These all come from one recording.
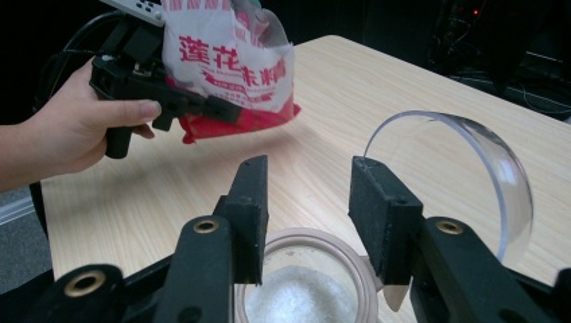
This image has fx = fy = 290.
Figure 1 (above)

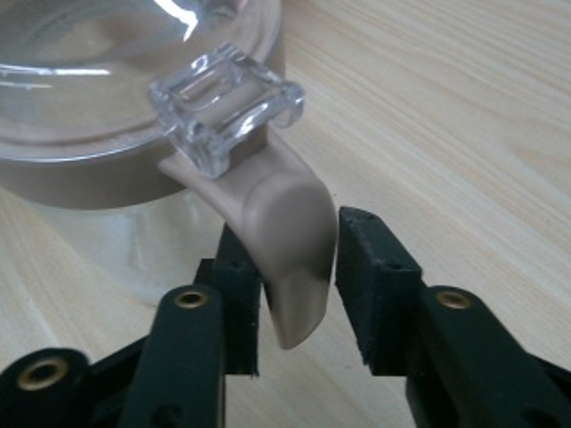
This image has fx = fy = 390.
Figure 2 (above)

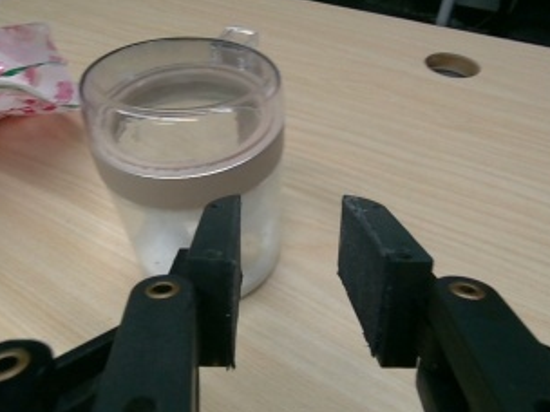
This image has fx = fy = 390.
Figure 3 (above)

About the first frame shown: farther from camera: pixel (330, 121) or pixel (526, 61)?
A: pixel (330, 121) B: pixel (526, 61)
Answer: B: pixel (526, 61)
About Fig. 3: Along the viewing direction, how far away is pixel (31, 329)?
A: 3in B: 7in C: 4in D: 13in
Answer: B: 7in
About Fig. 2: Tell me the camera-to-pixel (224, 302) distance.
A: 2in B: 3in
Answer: B: 3in
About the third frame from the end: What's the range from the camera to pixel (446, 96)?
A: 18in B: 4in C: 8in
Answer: A: 18in
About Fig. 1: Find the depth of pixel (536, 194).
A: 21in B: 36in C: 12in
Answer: C: 12in
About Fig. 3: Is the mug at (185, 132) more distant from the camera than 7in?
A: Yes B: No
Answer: B: No
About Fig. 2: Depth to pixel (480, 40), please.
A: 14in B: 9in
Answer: B: 9in
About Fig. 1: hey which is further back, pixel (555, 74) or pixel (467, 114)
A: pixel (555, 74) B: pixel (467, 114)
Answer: A: pixel (555, 74)
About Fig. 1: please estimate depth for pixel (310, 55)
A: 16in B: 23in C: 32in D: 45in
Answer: B: 23in
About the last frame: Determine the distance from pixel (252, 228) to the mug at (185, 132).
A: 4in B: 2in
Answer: B: 2in
